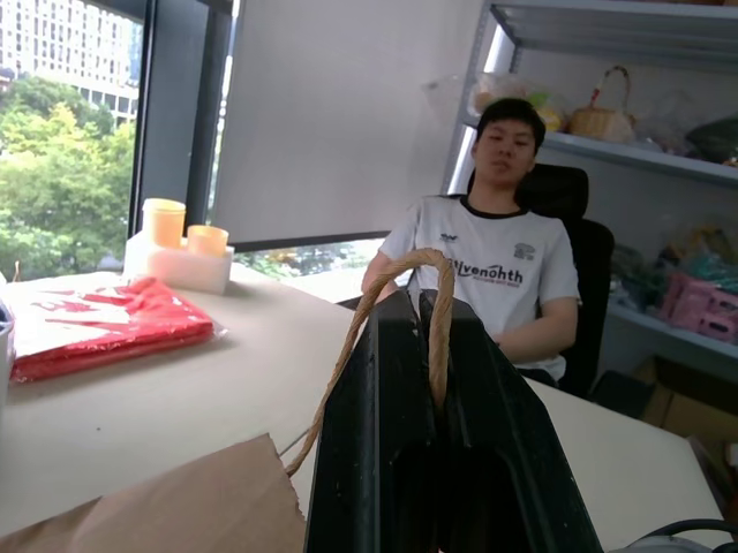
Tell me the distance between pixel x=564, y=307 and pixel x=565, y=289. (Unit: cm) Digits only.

4.4

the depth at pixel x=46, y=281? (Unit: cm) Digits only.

53.8

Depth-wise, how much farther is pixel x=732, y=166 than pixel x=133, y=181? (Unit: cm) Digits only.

16.4

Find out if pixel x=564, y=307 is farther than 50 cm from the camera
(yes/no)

yes

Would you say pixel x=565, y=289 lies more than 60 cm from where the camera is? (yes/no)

yes

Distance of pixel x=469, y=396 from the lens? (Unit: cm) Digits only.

6.1

